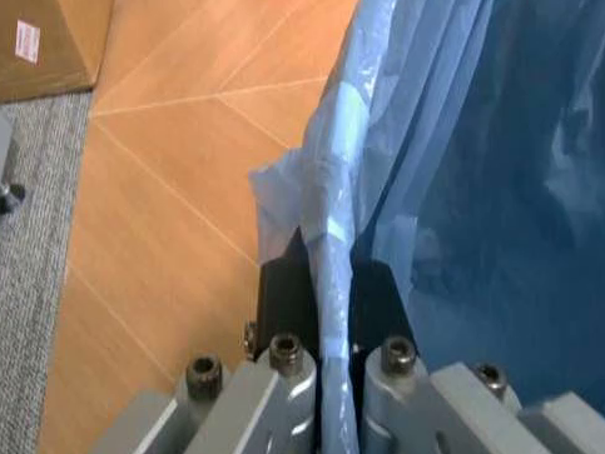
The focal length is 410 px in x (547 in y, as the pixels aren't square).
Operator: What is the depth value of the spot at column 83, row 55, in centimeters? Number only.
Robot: 59.4
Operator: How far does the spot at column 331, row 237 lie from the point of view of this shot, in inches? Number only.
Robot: 4.0
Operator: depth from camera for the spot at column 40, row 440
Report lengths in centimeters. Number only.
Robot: 40.2
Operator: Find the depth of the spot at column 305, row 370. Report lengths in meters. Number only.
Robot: 0.091
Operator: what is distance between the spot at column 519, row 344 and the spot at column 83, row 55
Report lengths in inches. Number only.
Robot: 24.6
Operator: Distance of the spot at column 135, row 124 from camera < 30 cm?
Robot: No
